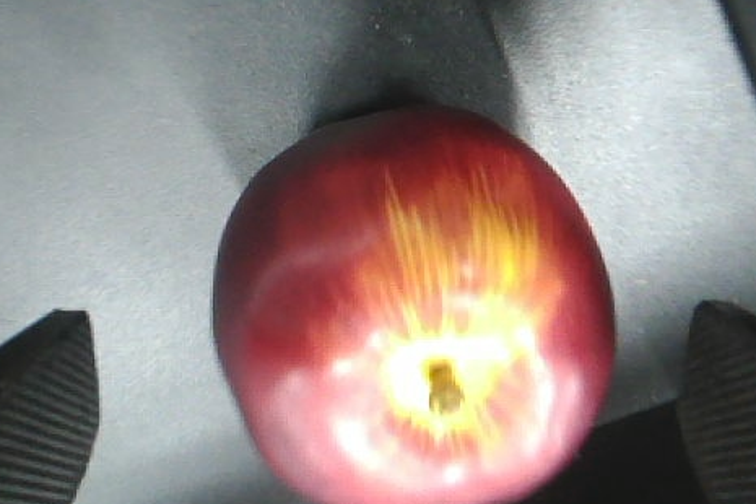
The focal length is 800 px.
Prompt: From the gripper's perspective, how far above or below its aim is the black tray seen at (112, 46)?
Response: 32mm up.

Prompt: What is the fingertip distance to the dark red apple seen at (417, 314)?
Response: 8mm.

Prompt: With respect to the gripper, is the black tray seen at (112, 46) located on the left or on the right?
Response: Left.

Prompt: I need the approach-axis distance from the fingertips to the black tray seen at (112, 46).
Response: 73mm.

